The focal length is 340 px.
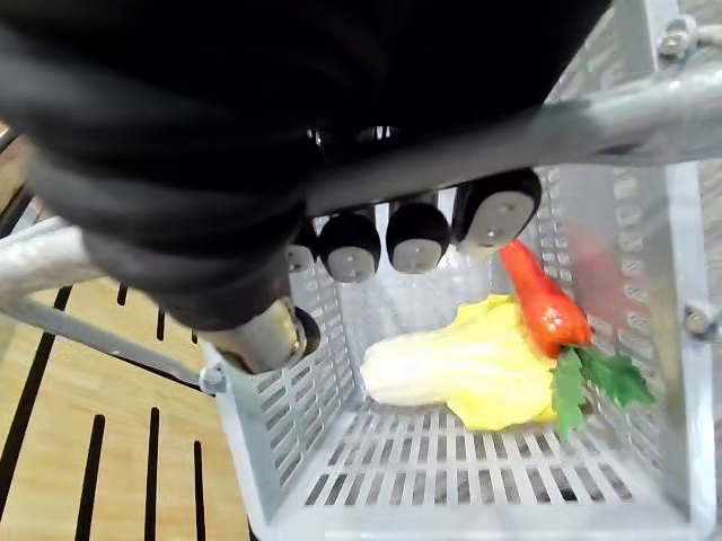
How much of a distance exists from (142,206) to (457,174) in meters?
0.057

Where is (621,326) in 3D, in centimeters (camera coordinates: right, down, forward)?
(14.3, 2.2, 18.0)

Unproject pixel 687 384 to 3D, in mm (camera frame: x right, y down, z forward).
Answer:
(140, 42, 140)

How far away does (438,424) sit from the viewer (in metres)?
0.302

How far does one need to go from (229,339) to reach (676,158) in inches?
3.77

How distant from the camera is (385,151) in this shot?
71mm

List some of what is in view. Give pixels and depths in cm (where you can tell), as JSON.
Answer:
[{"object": "carrot", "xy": [540, 306]}, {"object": "pale yellow cabbage", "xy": [474, 366]}, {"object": "grey plastic basket", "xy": [282, 452], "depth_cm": 25.5}]

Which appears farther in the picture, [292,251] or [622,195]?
[622,195]

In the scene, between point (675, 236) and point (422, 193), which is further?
point (675, 236)

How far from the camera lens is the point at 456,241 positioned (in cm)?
10.7

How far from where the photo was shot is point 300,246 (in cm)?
10.0

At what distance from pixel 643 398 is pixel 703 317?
5.8 cm

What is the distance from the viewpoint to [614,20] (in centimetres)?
13.7

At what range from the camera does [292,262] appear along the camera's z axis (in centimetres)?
10.5

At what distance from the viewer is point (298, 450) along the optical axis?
274 millimetres

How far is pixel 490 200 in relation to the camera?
0.082 meters

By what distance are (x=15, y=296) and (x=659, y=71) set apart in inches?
8.86

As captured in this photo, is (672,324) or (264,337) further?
(672,324)
